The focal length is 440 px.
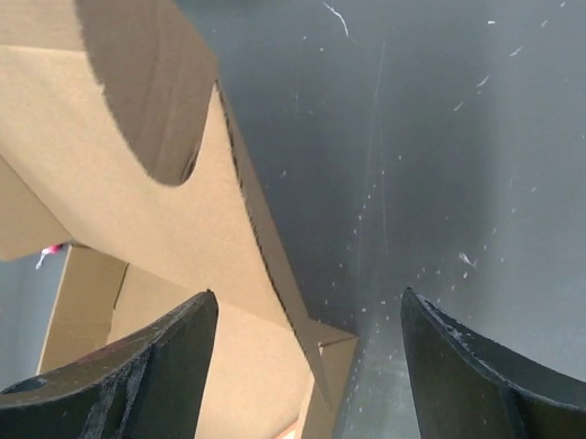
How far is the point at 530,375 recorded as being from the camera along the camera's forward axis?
0.08 meters

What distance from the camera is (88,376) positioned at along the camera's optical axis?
0.08 m

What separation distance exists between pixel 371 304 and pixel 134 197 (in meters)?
0.18

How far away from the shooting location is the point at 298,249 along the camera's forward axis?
353mm

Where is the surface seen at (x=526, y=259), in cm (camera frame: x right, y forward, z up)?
(14.8, 26.9, -2.5)

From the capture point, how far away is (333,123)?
1.156ft

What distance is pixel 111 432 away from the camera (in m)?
0.07

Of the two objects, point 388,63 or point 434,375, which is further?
point 388,63

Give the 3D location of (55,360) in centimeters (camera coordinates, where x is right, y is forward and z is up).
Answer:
(-21.6, 40.6, -12.9)

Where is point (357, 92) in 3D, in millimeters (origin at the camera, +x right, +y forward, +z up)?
(50, 344, 98)

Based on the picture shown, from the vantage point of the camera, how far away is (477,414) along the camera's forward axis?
0.259 ft

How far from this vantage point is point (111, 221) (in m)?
0.33

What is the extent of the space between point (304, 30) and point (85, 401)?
1.193 ft

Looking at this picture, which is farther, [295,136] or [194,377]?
[295,136]

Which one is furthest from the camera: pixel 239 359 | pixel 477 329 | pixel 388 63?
pixel 239 359

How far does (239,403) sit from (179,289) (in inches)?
4.62

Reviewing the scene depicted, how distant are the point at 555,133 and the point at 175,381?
0.890ft

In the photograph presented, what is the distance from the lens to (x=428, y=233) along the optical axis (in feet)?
0.99

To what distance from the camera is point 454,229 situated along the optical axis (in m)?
0.29

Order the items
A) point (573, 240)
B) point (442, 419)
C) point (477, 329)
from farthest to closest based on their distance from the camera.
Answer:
1. point (477, 329)
2. point (573, 240)
3. point (442, 419)

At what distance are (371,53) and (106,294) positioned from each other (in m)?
0.33

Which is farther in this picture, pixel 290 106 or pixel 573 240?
pixel 290 106
